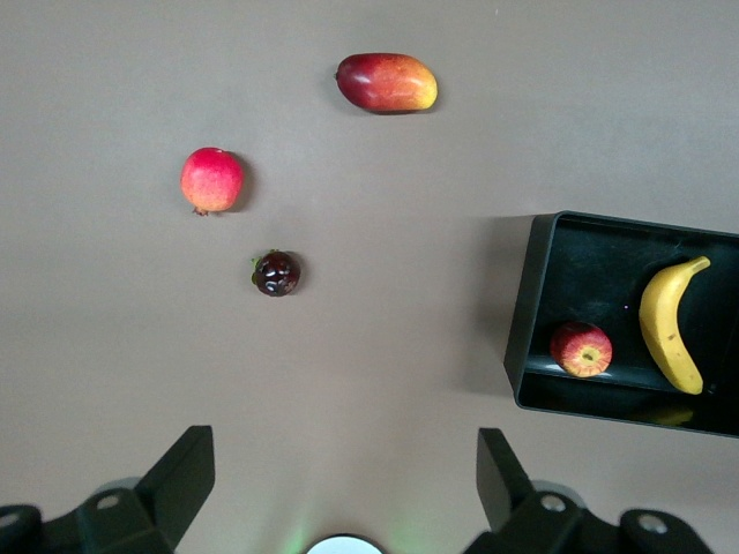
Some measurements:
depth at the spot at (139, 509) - 101 millimeters
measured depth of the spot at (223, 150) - 595 millimeters
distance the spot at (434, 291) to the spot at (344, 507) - 373 millimeters
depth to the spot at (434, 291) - 623 millimeters
